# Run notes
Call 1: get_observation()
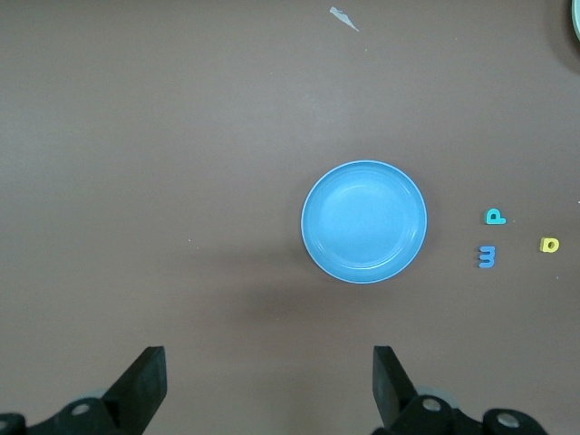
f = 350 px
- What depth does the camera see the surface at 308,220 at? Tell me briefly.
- The depth is 55.8 cm.
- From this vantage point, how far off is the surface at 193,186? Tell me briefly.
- I'd say 57.2 cm.
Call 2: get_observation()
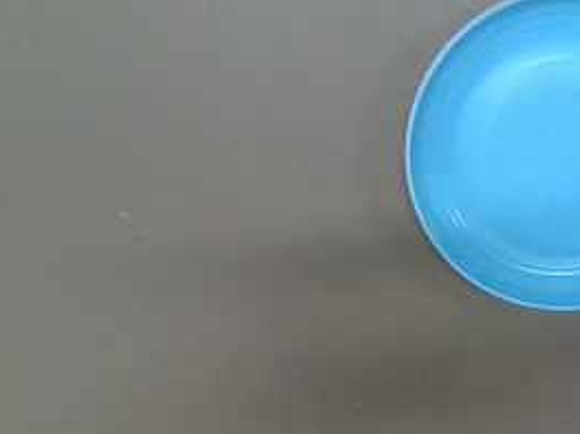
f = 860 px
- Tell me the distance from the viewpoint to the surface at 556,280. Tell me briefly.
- That's 52.9 cm.
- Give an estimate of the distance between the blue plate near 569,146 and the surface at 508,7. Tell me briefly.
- I'd say 9.5 cm.
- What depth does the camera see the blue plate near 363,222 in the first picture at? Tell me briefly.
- About 56.8 cm from the camera.
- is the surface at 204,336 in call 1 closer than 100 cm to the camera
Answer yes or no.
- Yes.
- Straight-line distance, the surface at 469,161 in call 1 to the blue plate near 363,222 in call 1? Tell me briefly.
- Roughly 19.4 cm.
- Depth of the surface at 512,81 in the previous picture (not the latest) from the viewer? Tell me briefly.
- That's 53.8 cm.
